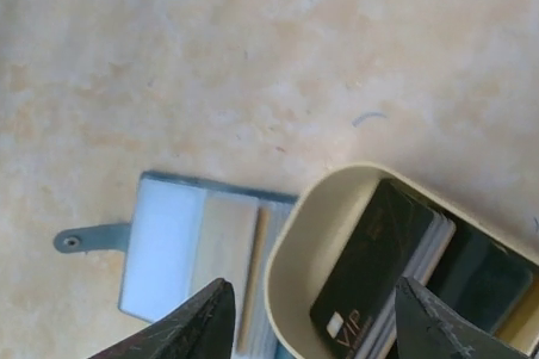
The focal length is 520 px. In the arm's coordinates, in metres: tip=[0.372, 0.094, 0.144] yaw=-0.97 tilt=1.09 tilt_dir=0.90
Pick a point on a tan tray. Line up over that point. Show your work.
Tan tray: at (315, 234)
Where the gripper would land: (444, 290)
Offset right in the picture ≈ -0.062 m
Offset up in the picture ≈ 0.029 m
Picture right, in the arm's axes = (cos(yaw), sin(yaw)) = (cos(-0.97), sin(-0.97)) = (0.565, -0.825)
Picture up, in the arm's axes = (-sin(yaw), cos(yaw)) = (0.825, 0.565)
Move = offset right × picture right + offset up × picture up = -0.062 × (0.565, -0.825) + 0.029 × (0.825, 0.565) = (-0.011, 0.068) m
Goal = tip + move = (0.372, 0.094) + (-0.011, 0.068) = (0.361, 0.162) m
Length of the move = √((-0.011)² + 0.068²) = 0.069 m
Lined up to begin with (within 0.02 m)? 0.069 ≥ 0.02, so no
